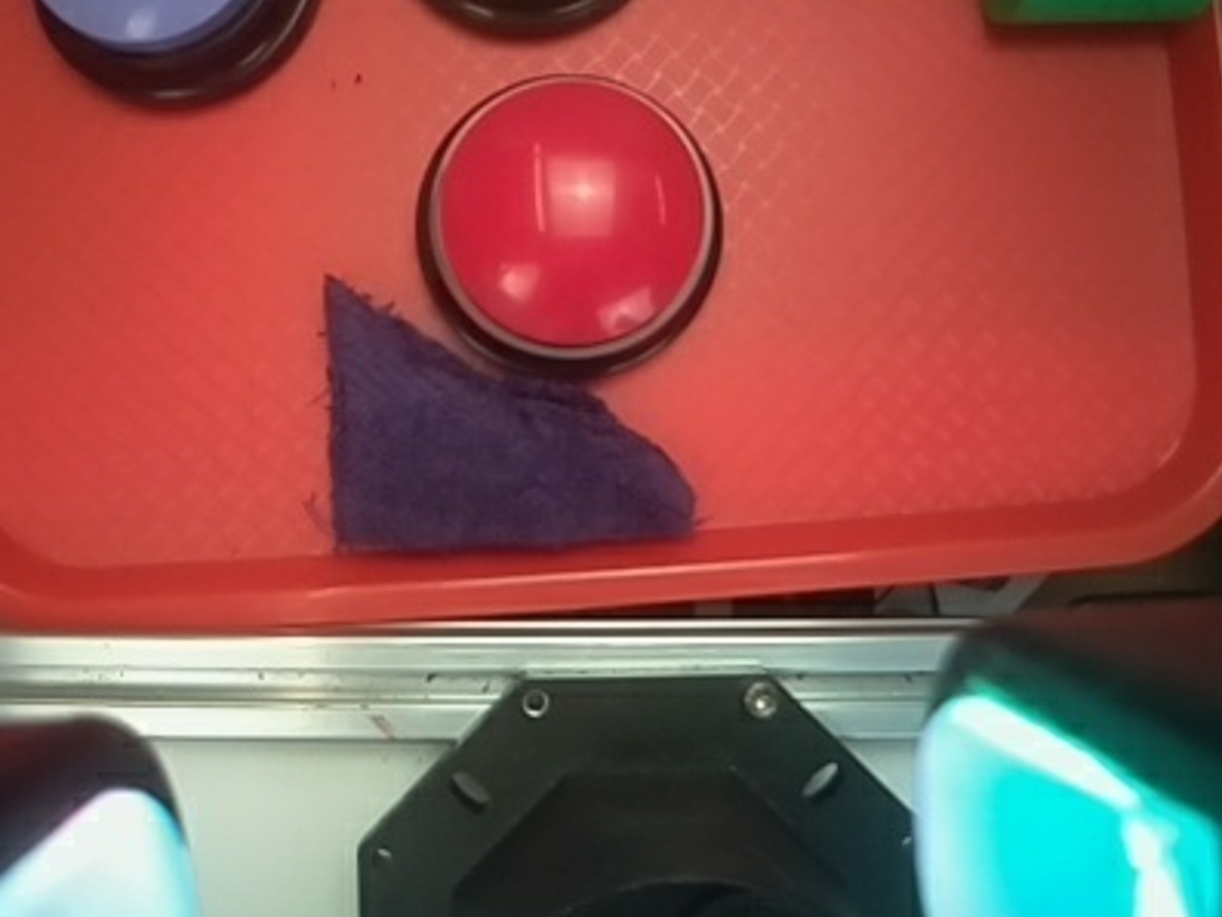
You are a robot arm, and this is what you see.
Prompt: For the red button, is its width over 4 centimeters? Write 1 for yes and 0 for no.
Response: 1

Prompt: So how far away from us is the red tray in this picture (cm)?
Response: 30.5

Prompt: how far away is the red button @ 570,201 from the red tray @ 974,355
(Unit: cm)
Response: 13.2

